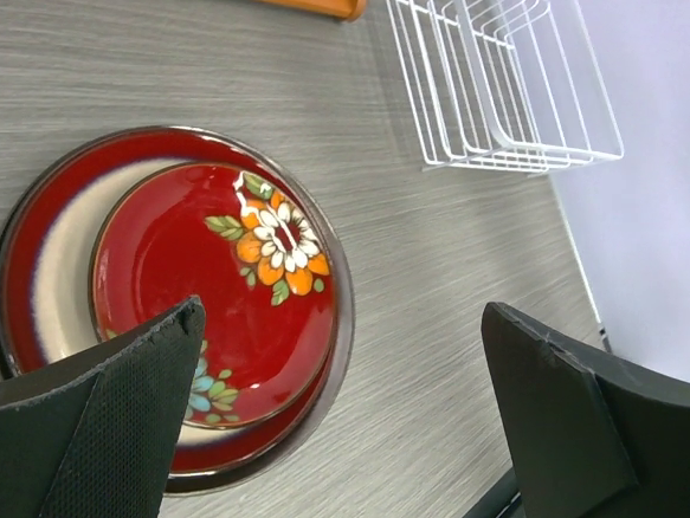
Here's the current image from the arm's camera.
If I'm looking through this camera, how far away is the patterned red plate at pixel <202, 274>? Use centimetres. Digits only.
Answer: 28.1
If I'm looking through this camera, how far away is point <68, 486>? Use centimetres. Digits only.
Answer: 7.9
If I'm looking through this camera, how far away is point <637, 484>? Use centimetres. Digits only.
Answer: 7.1
